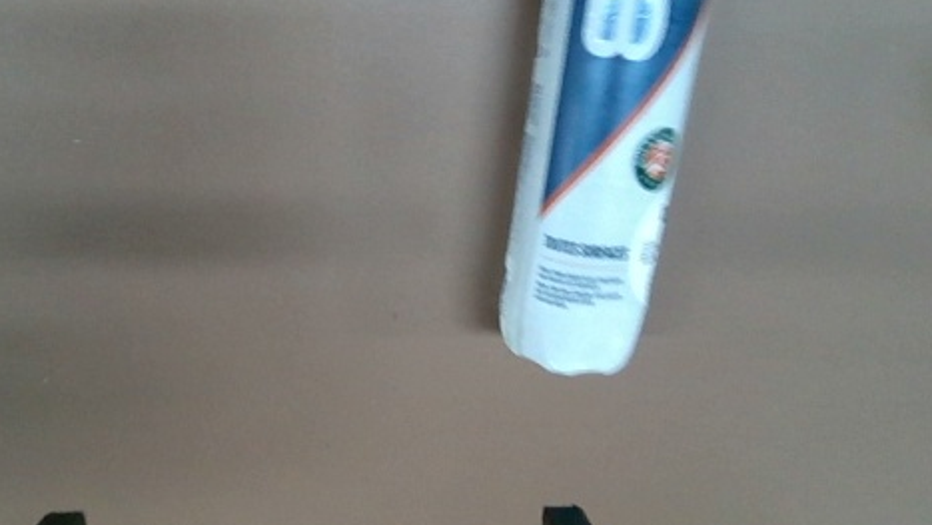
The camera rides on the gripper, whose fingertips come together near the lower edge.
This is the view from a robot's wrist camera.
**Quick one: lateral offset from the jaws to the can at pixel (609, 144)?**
Right 4.9 inches.

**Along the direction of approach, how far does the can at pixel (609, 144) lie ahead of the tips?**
7.9 inches.

